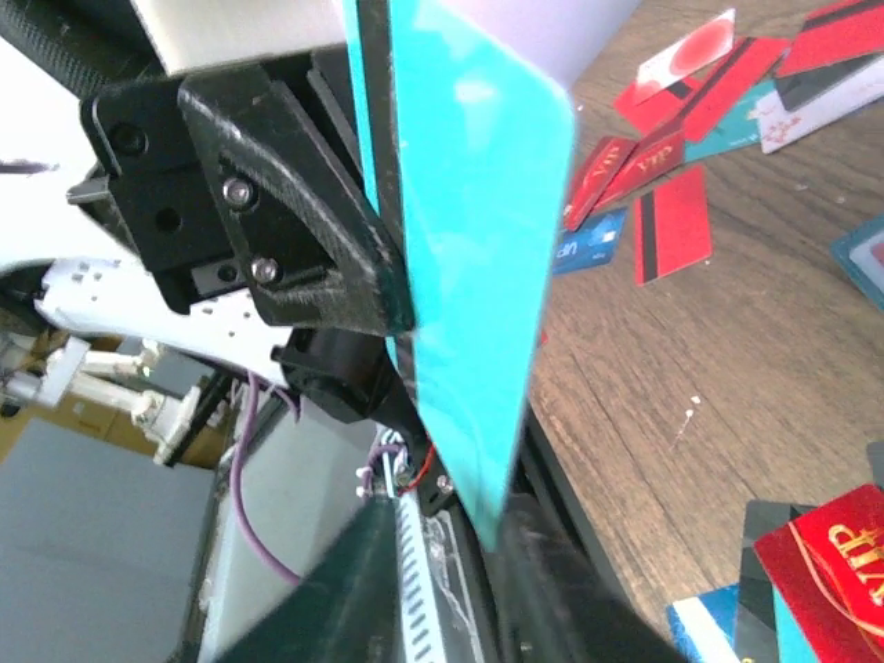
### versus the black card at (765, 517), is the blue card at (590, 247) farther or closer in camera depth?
farther

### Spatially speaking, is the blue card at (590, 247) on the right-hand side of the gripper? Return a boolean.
true

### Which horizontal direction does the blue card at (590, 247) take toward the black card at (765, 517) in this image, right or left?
right

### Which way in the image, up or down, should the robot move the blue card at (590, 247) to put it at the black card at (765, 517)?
down

